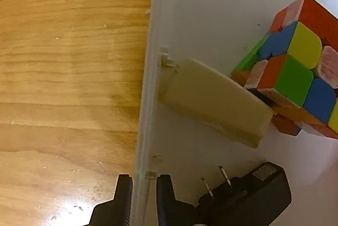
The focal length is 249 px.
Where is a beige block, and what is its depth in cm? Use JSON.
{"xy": [215, 100], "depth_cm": 12.9}
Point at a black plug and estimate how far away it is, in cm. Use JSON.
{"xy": [248, 189], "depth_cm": 14.8}
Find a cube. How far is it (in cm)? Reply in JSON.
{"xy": [305, 75], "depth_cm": 10.8}
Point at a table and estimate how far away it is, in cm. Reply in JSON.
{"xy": [12, 59], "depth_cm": 18.2}
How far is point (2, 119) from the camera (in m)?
0.186
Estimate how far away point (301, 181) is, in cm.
16.5
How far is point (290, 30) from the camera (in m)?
0.112
